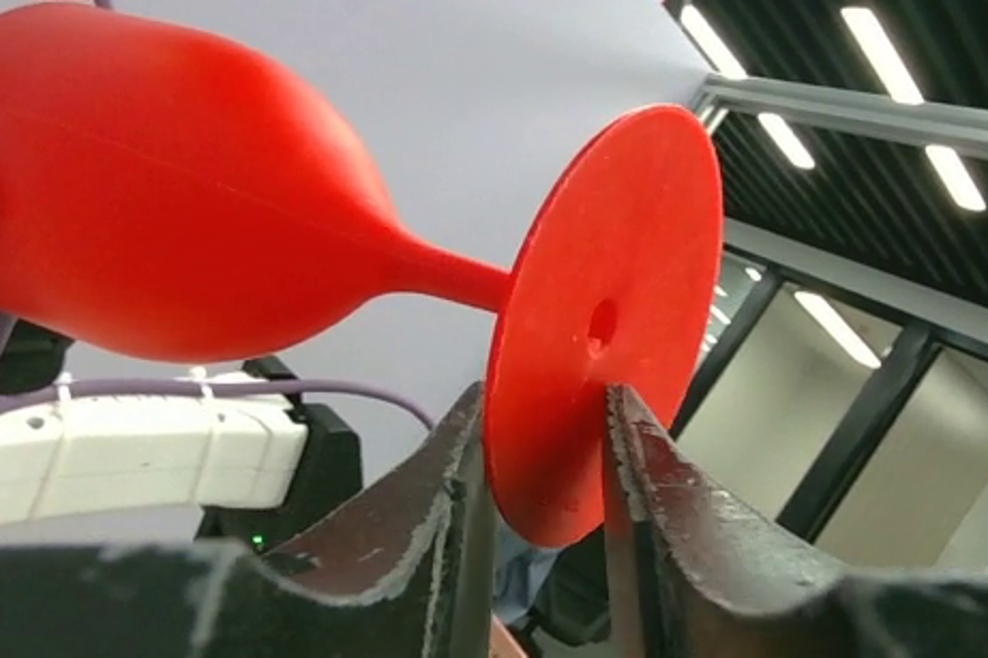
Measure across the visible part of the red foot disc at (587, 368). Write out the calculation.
True span ≈ 7.1 cm
Edges: (534, 543), (668, 109)
Apparent span = sqrt((668 - 534)^2 + (543 - 109)^2) = 454 px
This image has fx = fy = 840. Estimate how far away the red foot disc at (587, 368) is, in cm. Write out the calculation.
Depth = focal length * true span / apparent span = 840 * 7.1 / 454 = 13.1 cm
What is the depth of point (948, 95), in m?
2.898
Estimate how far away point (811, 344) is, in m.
4.860
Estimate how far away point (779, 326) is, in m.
5.059
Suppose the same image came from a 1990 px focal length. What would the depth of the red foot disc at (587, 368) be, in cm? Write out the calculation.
Depth = focal length * true span / apparent span = 1990 * 7.1 / 454 = 31.1 cm
